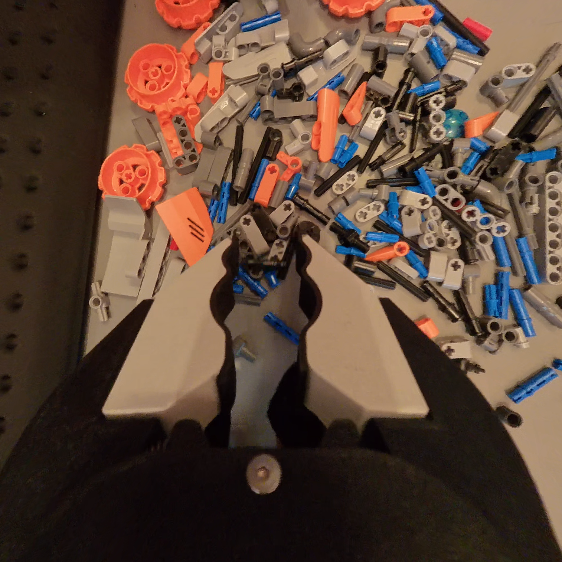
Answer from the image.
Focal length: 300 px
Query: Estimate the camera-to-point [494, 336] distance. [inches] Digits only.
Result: 6.0
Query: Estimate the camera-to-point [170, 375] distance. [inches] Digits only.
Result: 2.7
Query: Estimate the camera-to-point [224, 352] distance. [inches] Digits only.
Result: 3.0
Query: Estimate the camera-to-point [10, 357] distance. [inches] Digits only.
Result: 6.1
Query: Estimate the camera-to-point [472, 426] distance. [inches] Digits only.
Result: 2.5
